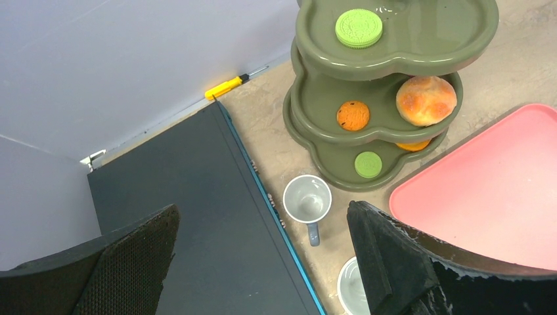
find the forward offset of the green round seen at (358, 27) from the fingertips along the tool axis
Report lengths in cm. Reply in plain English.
To be level with the green round seen at (358, 27), the gripper must still advance 19.1 cm.

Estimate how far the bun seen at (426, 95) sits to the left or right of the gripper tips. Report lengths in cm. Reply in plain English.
In the left-right direction, the bun seen at (426, 95) is displaced from the claw by 17.5 cm right.

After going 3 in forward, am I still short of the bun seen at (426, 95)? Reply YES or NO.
YES

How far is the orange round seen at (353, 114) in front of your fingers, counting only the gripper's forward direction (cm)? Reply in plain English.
In the pointing direction, the distance still to close between the jaws and the orange round seen at (353, 114) is 20.6 cm.

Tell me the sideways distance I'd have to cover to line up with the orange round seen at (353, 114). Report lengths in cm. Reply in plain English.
The off-center distance of the orange round seen at (353, 114) from the gripper centerline is 9.8 cm right.

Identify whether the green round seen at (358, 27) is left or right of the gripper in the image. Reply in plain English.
With the gripper as reference, the green round seen at (358, 27) sits to the right.

